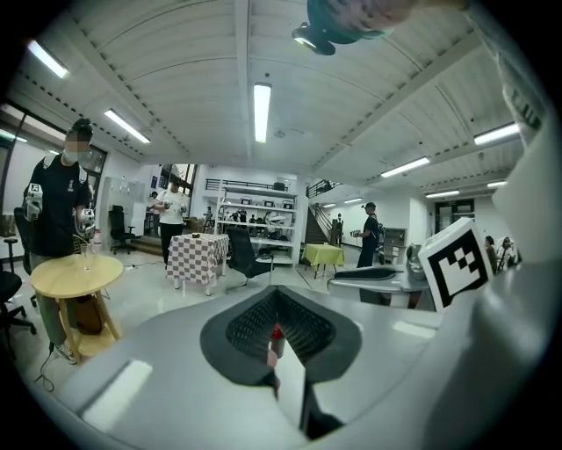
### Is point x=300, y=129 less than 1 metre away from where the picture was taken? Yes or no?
no

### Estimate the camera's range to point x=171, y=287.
approximately 1.51 metres

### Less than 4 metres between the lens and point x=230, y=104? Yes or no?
yes

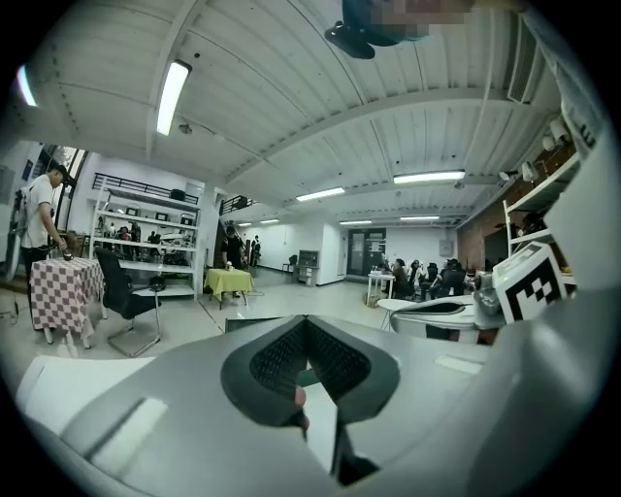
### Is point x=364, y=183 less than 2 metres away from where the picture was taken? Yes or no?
no

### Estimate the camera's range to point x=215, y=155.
approximately 2.36 metres

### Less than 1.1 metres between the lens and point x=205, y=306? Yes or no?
no

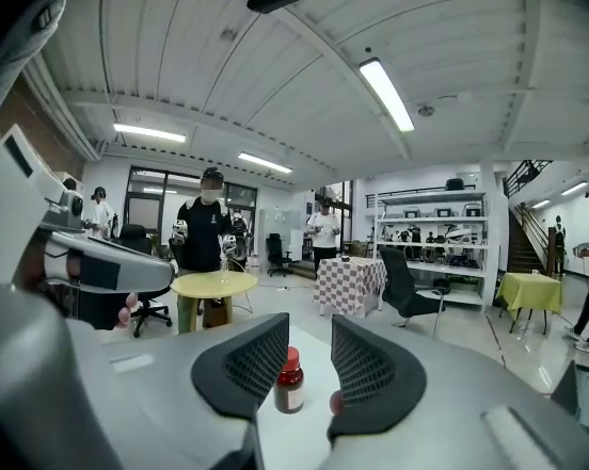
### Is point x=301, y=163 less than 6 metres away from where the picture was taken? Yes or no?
yes

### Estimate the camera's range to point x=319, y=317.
approximately 1.99 metres

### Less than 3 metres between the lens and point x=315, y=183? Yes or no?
no

